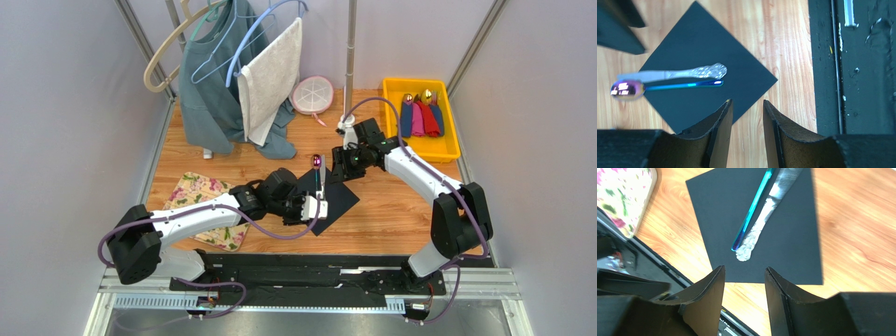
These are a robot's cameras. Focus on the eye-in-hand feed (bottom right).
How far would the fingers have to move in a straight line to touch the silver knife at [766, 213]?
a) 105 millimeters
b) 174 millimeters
a) 105 millimeters
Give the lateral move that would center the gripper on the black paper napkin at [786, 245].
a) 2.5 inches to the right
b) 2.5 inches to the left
a) 2.5 inches to the right
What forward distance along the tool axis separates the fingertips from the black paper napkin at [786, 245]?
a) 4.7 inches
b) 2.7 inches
b) 2.7 inches
